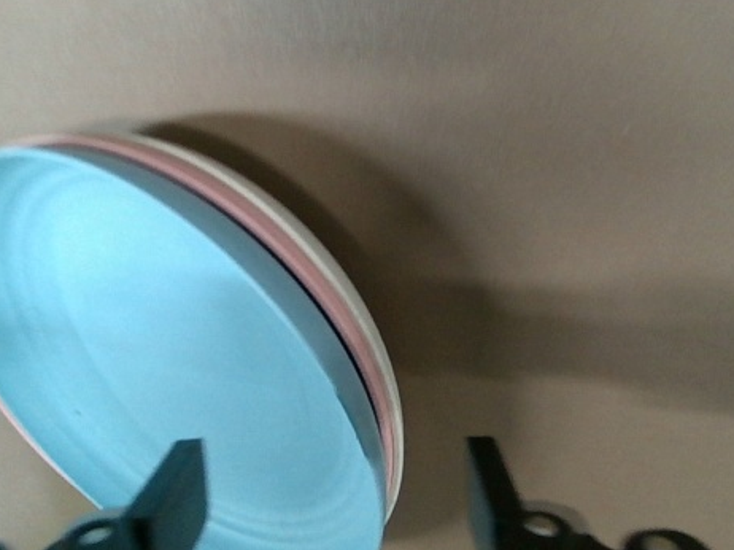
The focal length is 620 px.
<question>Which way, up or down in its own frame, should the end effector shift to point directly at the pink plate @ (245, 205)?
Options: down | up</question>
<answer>up</answer>
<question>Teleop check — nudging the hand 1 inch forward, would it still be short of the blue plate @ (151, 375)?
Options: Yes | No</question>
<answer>Yes</answer>
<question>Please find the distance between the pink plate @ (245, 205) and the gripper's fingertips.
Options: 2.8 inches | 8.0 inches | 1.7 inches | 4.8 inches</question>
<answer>2.8 inches</answer>
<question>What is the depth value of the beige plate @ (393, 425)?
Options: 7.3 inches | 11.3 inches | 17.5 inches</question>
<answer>7.3 inches</answer>
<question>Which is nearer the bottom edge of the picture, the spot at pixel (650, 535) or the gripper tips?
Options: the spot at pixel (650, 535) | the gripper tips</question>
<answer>the spot at pixel (650, 535)</answer>
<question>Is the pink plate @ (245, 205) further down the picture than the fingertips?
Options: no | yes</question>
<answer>no</answer>
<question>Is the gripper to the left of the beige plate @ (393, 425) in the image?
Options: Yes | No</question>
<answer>Yes</answer>
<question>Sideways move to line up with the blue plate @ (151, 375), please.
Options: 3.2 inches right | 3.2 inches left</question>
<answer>3.2 inches left</answer>
